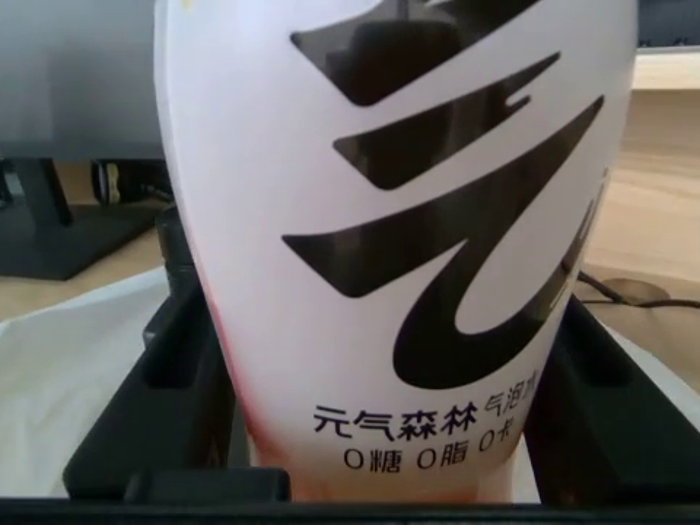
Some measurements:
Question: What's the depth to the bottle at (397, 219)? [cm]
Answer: 5.8

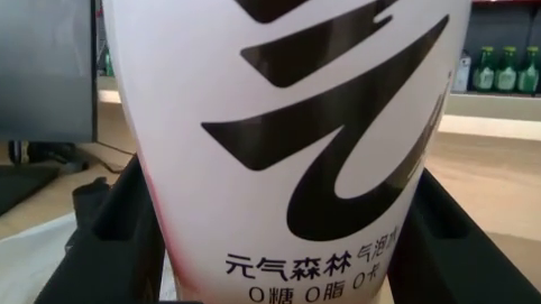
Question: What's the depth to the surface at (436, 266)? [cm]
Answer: 7.6

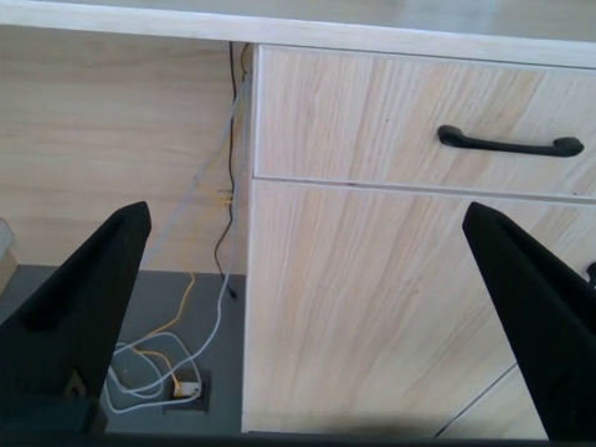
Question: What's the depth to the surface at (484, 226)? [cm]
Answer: 12.7

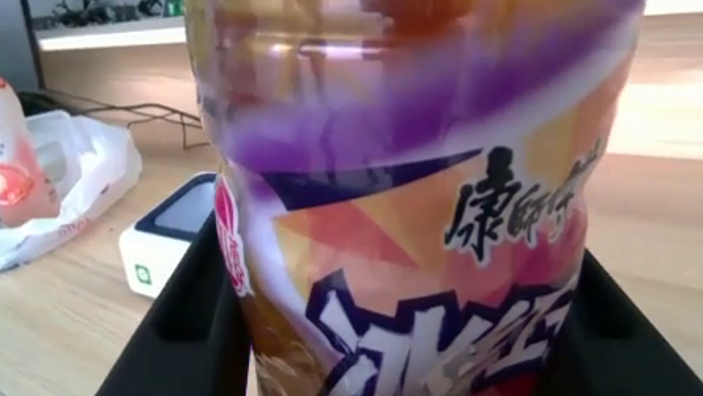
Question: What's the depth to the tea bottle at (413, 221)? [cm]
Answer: 6.4

